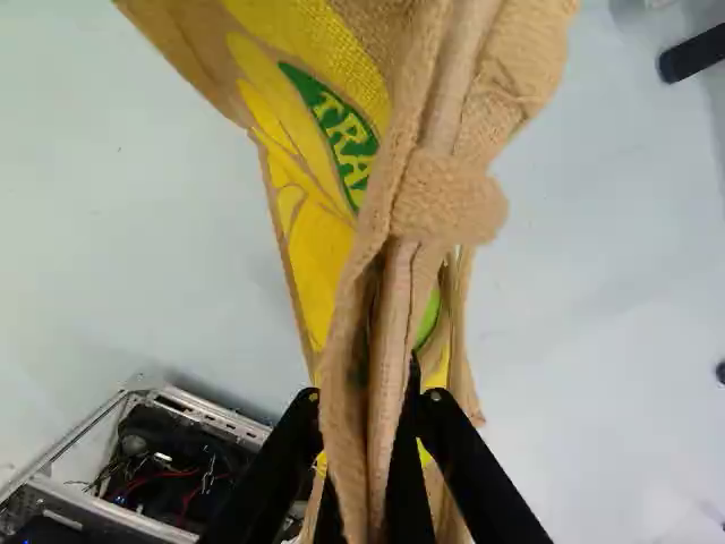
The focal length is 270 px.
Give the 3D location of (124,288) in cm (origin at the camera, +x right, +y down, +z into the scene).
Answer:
(-56.0, 1.4, 59.9)

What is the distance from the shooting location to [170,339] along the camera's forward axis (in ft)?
2.089

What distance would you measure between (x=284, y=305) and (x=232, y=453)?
348 mm

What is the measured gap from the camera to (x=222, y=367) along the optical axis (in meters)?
0.665

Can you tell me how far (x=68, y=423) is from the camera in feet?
2.212

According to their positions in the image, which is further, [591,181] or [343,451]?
[591,181]

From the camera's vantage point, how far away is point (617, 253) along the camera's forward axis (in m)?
0.652

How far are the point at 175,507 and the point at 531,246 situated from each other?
3.090 ft

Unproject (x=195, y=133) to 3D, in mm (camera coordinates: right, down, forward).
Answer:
(-351, -295, 528)

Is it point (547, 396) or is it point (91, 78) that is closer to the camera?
point (91, 78)

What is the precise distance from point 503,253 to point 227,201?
0.624 meters

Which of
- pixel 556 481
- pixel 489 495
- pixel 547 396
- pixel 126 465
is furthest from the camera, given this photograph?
pixel 556 481

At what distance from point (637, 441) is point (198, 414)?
1.254 m

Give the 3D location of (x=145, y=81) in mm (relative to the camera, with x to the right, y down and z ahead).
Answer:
(-434, -384, 499)

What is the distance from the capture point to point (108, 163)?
0.532m

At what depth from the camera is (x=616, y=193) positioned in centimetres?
61.2

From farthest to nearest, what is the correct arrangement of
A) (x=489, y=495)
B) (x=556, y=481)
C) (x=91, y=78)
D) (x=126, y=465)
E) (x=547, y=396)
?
(x=556, y=481) → (x=547, y=396) → (x=126, y=465) → (x=91, y=78) → (x=489, y=495)

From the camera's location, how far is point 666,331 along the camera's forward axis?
28.43 inches

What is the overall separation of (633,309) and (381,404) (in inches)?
35.81

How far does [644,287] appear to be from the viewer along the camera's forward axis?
2.236 ft

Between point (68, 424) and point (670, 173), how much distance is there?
1.614 m

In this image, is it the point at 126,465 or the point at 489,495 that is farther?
the point at 126,465

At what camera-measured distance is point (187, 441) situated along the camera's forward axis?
1.865ft
